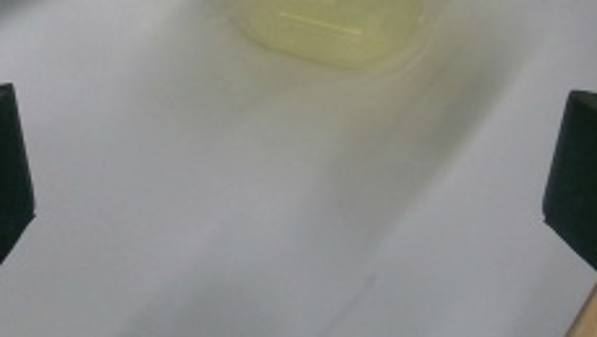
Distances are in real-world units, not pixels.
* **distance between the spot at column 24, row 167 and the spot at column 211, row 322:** 68 mm
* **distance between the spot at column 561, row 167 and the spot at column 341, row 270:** 71 mm
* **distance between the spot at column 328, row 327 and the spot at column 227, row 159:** 55 mm
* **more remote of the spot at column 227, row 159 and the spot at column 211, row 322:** the spot at column 227, row 159
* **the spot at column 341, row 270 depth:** 153 mm
